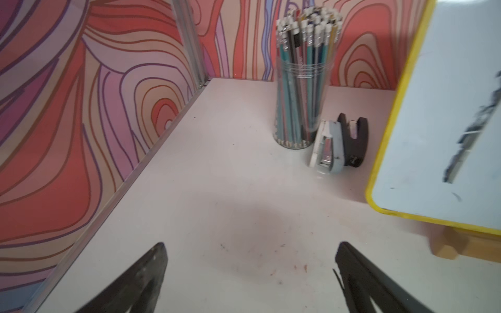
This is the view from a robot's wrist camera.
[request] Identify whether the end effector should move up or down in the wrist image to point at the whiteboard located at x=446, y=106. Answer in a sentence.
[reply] I'd say up.
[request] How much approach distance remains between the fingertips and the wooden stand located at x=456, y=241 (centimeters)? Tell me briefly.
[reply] The wooden stand: 5.9 cm.
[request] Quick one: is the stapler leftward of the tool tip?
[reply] No.
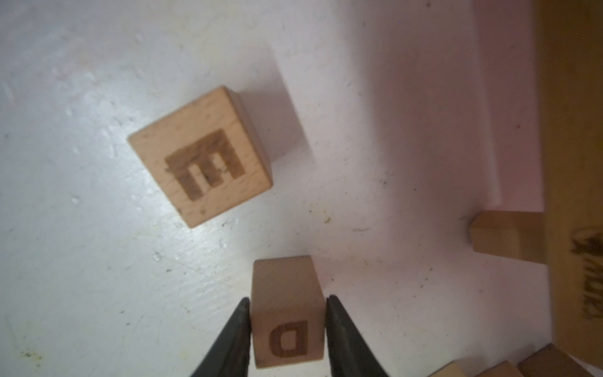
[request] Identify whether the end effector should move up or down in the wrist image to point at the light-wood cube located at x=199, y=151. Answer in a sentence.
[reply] I'd say up.
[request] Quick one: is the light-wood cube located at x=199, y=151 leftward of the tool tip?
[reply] Yes.
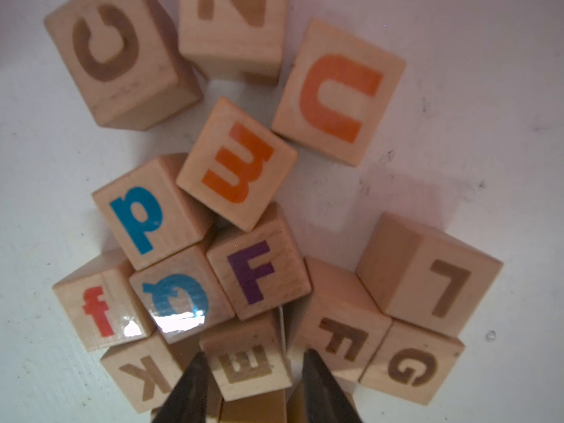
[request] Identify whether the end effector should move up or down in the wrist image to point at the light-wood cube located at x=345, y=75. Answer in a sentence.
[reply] I'd say up.
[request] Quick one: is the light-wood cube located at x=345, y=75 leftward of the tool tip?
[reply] No.
